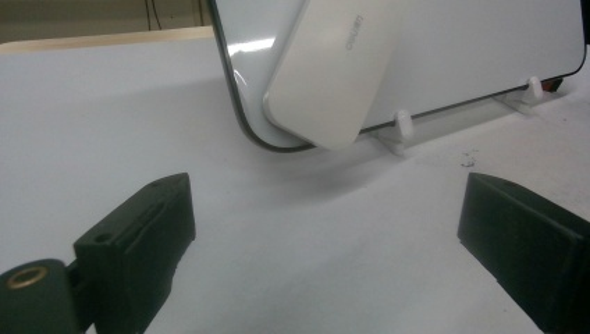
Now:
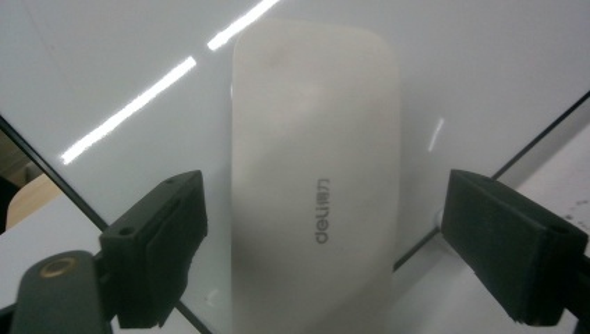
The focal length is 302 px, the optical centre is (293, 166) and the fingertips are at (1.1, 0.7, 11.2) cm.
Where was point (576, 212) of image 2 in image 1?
[471, 154]
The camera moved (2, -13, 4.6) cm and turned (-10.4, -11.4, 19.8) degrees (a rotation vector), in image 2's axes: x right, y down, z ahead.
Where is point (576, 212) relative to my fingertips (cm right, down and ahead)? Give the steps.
Same point in image 1: (471, 154)
Lens distortion: small
Without the rotation = (471, 154) rotated by (10.4, 11.4, -19.8) degrees = (545, 8)
Shift in y = 8 − 212 = -204 px
Pixels from centre = 8 − 166 = -158 px
Depth = (focal length × move down − pixels from centre × move ahead) ÷ shift = (302 × (-13) − (-158) × 4.6) ÷ (-204) = (-3926 − (-726.8)) ÷ (-204) = -3199.2 ÷ (-204) = 15.7 cm
Right of the camera ≈ 14.9 cm
Down from the camera ≈ 2.4 cm
Offset = (right, down, depth) − fingertips = (14.9, 2.4, 15.7) − (1.1, 0.7, 11.2) = (13.8, 1.7, 4.5) cm
Between the fingers? no
